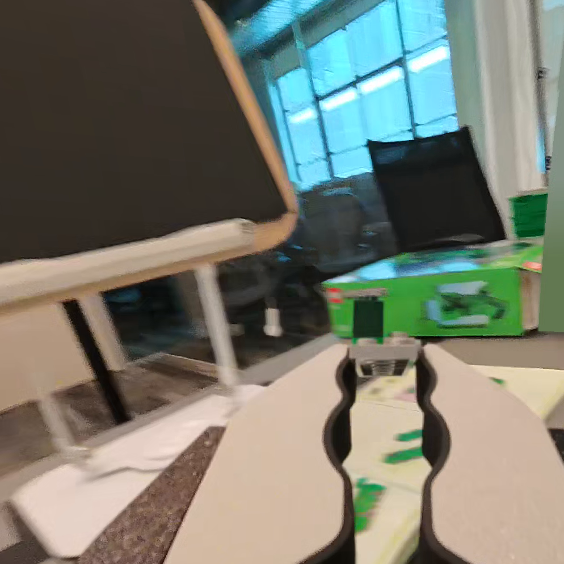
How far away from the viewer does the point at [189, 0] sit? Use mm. 478 mm from the camera.
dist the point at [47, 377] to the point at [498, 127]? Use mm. They're about 4106 mm apart.
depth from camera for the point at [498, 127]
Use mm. Its depth is about 4087 mm.
